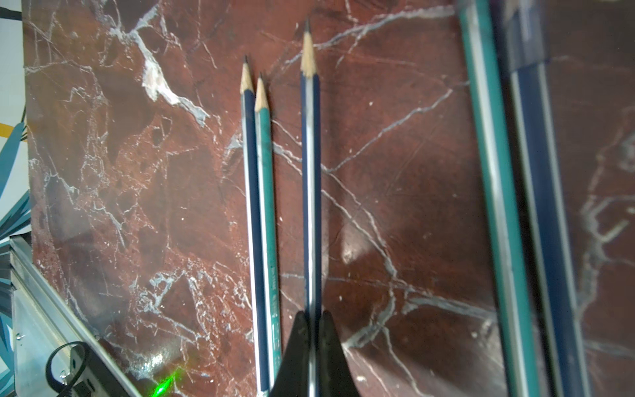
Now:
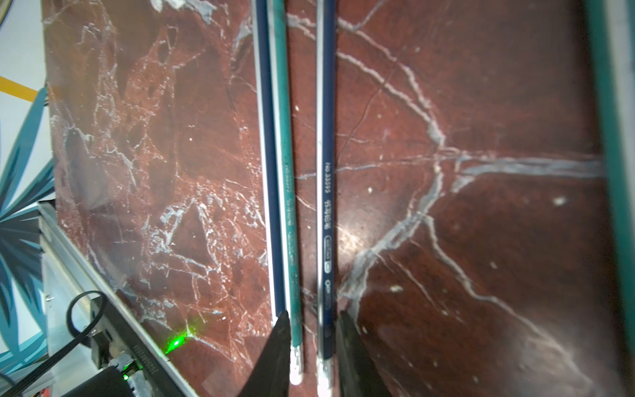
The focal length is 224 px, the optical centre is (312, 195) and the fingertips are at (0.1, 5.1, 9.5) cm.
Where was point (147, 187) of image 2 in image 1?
[137, 250]
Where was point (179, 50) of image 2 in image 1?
[173, 139]
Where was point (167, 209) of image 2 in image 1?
[157, 274]
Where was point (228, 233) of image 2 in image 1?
[217, 308]
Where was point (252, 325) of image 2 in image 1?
[239, 391]
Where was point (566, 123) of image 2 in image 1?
[477, 282]
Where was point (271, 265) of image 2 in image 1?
[256, 343]
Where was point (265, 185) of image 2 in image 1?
[252, 275]
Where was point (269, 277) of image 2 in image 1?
[255, 352]
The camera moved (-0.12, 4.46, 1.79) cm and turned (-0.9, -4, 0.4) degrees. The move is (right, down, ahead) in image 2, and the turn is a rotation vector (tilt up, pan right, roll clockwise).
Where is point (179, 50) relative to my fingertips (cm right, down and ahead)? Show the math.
Match in image 1: (173, 139)
Lens distortion: small
With the camera's turn undone = (173, 139) rotated by (0.9, 4, -0.4) degrees = (193, 138)
Shift in y = 138 - 50 = 88 px
Pixels from centre = 138 - 195 = -57 px
Depth = (focal length × move down - pixels from centre × move ahead) / shift = (224 × 4.46 - (-57) × 1.79) / 88 = (999.04 - (-102.03)) / 88 = 1101.07 / 88 = 12.5 cm
Right of the camera ≈ -7.4 cm
Down from the camera ≈ -7.6 cm
Offset = (right, down, depth) - fingertips = (-7.4, -7.6, 12.5) - (0.1, 5.1, 9.5) = (-7.5, -12.7, 3.0) cm
Would closing now pinch that exact spot? no
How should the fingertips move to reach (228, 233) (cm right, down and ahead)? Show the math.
Match in image 1: (217, 308)
Lens distortion: small, but non-square pixels can throw off triangulation
Depth by eye ≈ 13.0 cm
Right of the camera = (x - centre x) × depth / focal length = (228 - 312) × 13.0 / 224 = -4.9 cm
Down from the camera = (y - centre y) × depth / focal length = (233 - 195) × 13.0 / 224 = 2.2 cm
Offset = (right, down, depth) - fingertips = (-4.9, 2.2, 13.0) - (0.1, 5.1, 9.5) = (-5.0, -2.9, 3.5) cm
Would closing now pinch that exact spot? no
